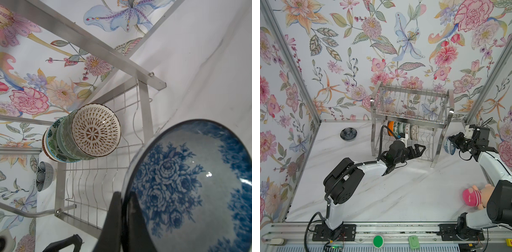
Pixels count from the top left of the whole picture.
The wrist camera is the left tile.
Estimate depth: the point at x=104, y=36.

38.4 cm

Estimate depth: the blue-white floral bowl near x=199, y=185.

13.8 cm

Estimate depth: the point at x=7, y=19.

30.1 cm

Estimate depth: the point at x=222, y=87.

22.6 cm

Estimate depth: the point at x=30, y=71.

42.7 cm

